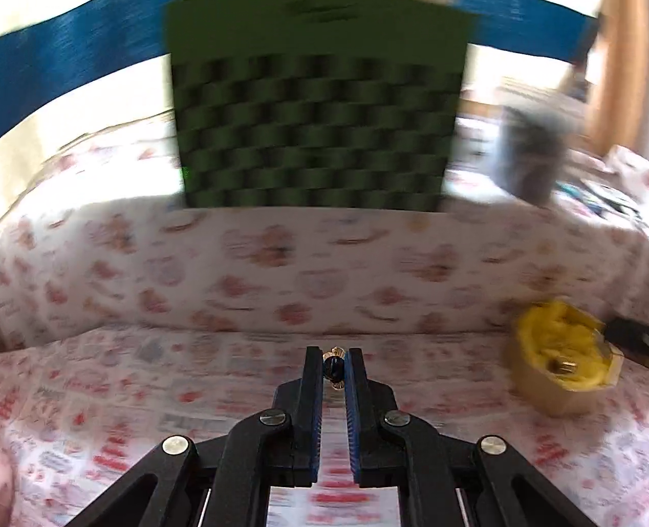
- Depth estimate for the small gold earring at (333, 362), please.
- 12 centimeters
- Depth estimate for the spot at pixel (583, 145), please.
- 32 centimeters
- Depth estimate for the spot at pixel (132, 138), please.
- 27 centimeters
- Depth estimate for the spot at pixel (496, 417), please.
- 21 centimeters
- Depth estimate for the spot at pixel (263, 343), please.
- 27 centimeters
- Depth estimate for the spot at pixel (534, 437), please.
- 19 centimeters
